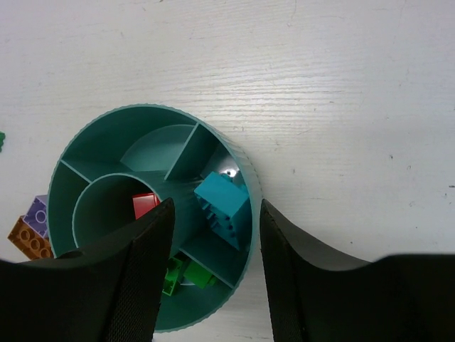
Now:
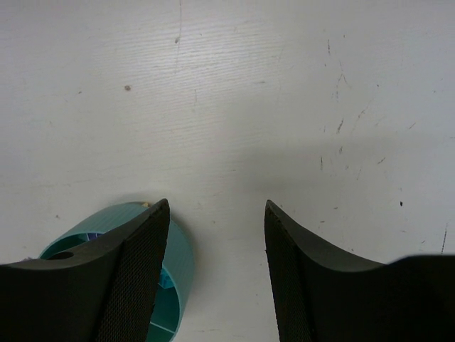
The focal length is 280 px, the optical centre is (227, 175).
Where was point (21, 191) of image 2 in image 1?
[69, 111]
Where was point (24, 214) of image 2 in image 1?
[64, 140]
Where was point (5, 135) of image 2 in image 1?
[71, 45]
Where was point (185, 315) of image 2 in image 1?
[230, 307]
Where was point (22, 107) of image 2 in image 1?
[96, 16]
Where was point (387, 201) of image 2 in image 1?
out of view
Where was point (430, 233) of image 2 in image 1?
out of view
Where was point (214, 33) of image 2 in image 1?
out of view
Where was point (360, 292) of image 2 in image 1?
on the gripper
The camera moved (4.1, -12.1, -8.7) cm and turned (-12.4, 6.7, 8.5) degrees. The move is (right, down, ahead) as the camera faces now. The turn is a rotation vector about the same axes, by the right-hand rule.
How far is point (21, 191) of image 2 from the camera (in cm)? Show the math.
In image 1: (69, 111)
Lens distortion: small
Without the rotation = (69, 111) rotated by (12.4, -6.7, -8.5) degrees = (-5, 66)
Shift in y = 66 − 191 = -125 px
Pixels from centre = 66 − 175 = -109 px
Depth = (focal length × move down − pixels from centre × move ahead) ÷ shift = (280 × (-12.1) − (-109) × (-8.7)) ÷ (-125) = (-3388 − 948.3) ÷ (-125) = -4336.3 ÷ (-125) = 34.7 cm
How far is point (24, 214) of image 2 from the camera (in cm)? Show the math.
In image 1: (64, 140)
Lens distortion: small
Without the rotation = (64, 140) rotated by (12.4, -6.7, -8.5) degrees = (-1, 101)
Shift in y = 101 − 214 = -113 px
Pixels from centre = 101 − 175 = -74 px
Depth = (focal length × move down − pixels from centre × move ahead) ÷ shift = (280 × (-12.1) − (-74) × (-8.7)) ÷ (-113) = (-3388 − 643.8) ÷ (-113) = -4031.8 ÷ (-113) = 35.7 cm
